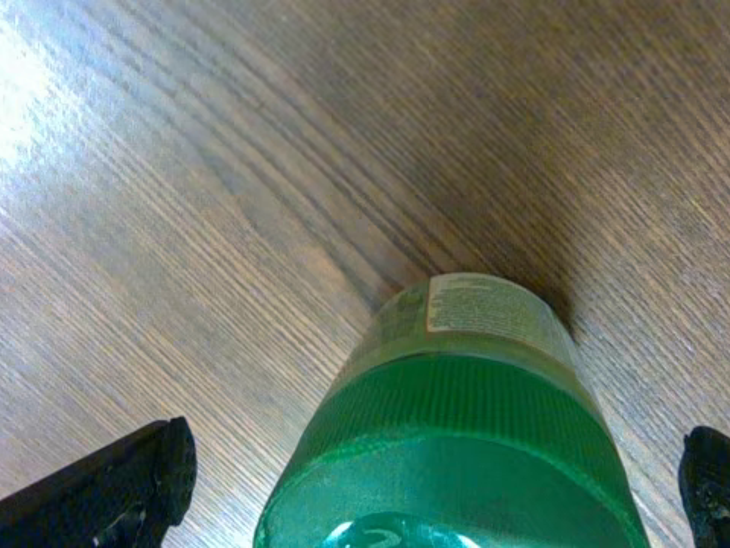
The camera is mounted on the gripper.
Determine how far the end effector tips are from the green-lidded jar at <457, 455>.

2.5 centimeters

